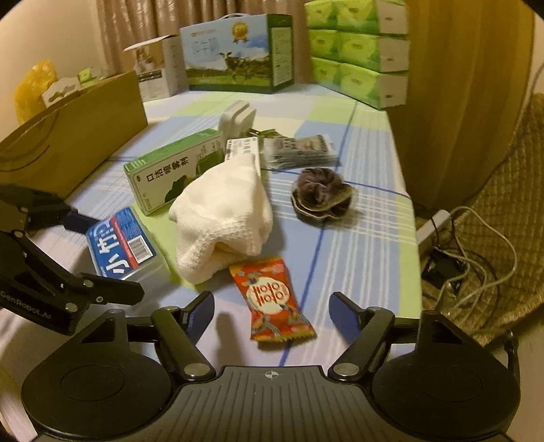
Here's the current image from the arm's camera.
Input: Estimate, in the real 3D scene, the distance from point x=461, y=266 to point x=175, y=359. (in cm) Return JSON.
Output: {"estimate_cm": 70.7}
Input: If I drew a straight line from point x=446, y=276 to point x=254, y=218, how long would it be (cm)? Return JSON.
Output: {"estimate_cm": 57.5}
Input: What's the distance from my viewpoint to point x=446, y=276 (cm)? Return JSON.
Output: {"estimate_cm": 51.9}
Input: the depth at point x=254, y=218 (cm)? Return JSON.
Output: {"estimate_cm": 17.7}
Input: Tell me the distance from the viewpoint to point x=120, y=65. (in cm) Return JSON.
Output: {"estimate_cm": 143.4}
